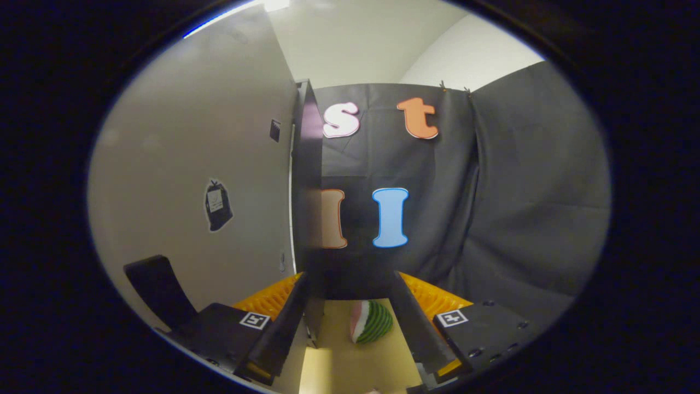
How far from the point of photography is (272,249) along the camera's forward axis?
9.93 inches

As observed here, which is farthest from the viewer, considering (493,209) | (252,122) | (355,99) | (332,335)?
(355,99)

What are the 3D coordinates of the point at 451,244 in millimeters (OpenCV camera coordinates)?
(446, 214, 729)

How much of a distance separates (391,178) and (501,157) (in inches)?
20.42

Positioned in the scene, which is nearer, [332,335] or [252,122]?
[252,122]

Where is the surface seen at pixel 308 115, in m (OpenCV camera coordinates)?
(-0.110, -0.237, 0.361)

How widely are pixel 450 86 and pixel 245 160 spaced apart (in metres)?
1.06

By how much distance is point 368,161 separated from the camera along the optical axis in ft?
2.46

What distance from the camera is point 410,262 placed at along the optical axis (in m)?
0.75

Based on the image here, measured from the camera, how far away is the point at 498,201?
0.57 m

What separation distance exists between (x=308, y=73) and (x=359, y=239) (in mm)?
2060

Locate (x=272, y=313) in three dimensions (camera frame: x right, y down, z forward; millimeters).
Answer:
(-48, 72, 76)

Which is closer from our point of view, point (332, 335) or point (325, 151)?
point (332, 335)

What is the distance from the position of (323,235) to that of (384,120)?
2.152 ft

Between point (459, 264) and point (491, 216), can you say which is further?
point (459, 264)

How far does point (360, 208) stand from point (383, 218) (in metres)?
0.11

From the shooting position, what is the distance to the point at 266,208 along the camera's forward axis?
0.790 feet

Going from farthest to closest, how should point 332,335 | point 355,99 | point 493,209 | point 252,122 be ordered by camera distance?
point 355,99, point 493,209, point 332,335, point 252,122

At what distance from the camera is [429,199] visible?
0.72 metres

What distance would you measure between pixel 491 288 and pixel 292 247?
2.650 ft

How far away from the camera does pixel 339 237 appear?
0.78 meters

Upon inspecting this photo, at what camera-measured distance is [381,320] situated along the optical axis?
20.09 inches

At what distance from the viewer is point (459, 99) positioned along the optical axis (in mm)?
648
